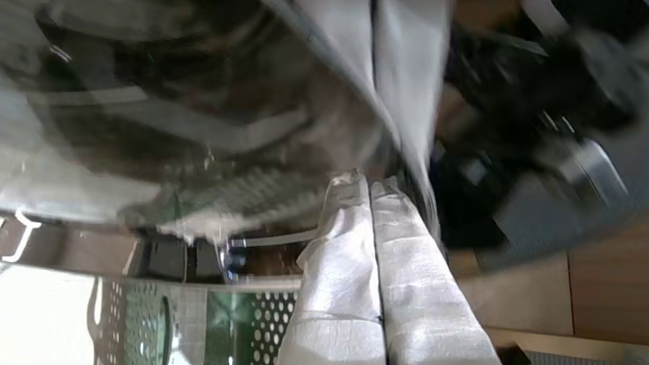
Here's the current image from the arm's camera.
<question>distance from camera to point x=75, y=326 (inches)?</question>
<answer>28</answer>
<question>distance from camera to point x=91, y=361 (inches)?</question>
<answer>28</answer>
<question>distance from camera to point x=4, y=313 (inches)?</question>
<answer>26</answer>
<question>distance from camera to point x=203, y=327 (inches)?</question>
<answer>32</answer>
<question>distance from camera to point x=90, y=348 (inches)?</question>
<answer>28</answer>
<question>distance from camera to point x=2, y=345 (inches)?</question>
<answer>25</answer>
<question>What distance is there between point x=2, y=345 and point x=91, y=361 (inches)?</question>
<answer>5</answer>
<question>What is the Euclidean distance between point x=4, y=313 and point x=75, y=326 (inches)?</question>
<answer>4</answer>
